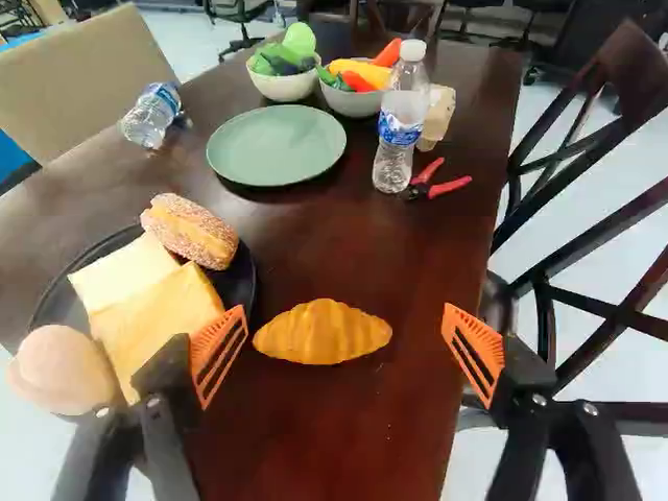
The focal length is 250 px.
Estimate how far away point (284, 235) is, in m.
0.36
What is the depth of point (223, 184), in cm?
42.2
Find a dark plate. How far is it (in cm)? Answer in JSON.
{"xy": [57, 303], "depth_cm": 28.6}
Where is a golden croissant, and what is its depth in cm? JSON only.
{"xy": [323, 332], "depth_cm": 24.3}
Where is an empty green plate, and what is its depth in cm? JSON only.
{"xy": [277, 146], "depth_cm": 47.4}
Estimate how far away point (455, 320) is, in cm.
16.2
